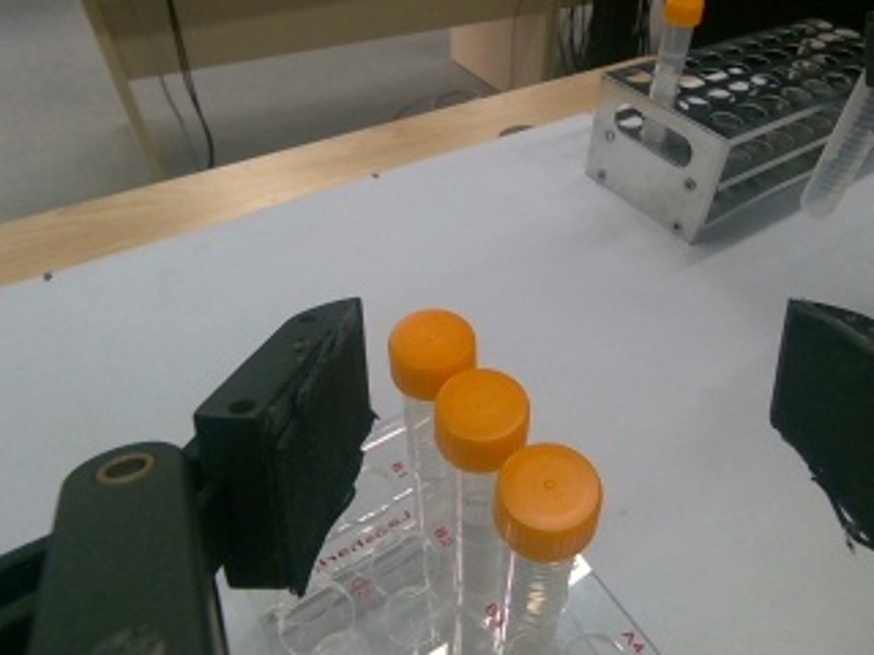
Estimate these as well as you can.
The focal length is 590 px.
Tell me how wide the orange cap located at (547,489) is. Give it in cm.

Something like 2.0 cm.

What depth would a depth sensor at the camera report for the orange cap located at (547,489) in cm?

It's about 11.3 cm away.

